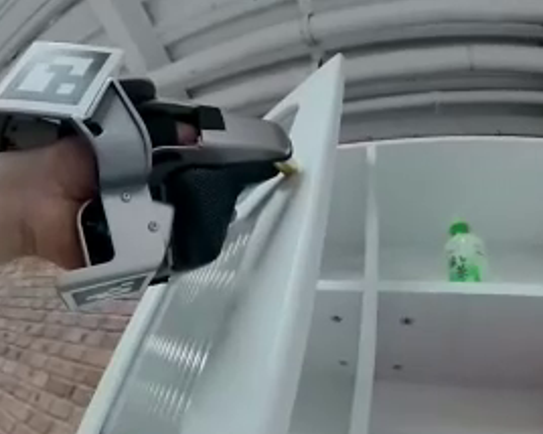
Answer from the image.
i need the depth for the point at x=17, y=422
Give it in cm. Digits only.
59.8
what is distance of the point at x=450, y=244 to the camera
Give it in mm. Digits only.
437
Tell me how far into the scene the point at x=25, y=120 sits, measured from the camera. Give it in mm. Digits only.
148
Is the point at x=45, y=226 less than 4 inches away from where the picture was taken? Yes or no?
no
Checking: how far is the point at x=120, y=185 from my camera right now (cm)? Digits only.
15.7
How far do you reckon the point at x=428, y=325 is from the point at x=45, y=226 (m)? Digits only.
0.374
